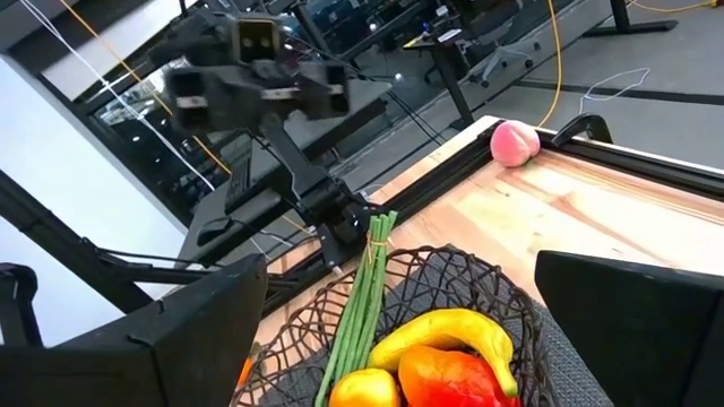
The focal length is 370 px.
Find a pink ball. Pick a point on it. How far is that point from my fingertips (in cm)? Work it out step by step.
Where the fingertips would meet: at (404, 264), depth ≈ 10.9 cm
Pink ball: at (514, 140), depth ≈ 60.9 cm
Ahead = object depth − fingertip depth = 60.9 − 10.9 = 50.0 cm
Right of the fingertips ≈ 23.2 cm
Down from the fingertips ≈ -12.2 cm
Distance = √(ahead² + right² + down²) = √(50.0² + 23.2² + (-12.2)²) = 56.5 cm
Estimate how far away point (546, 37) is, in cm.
350.9
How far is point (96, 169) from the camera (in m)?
2.939
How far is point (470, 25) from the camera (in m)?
2.177
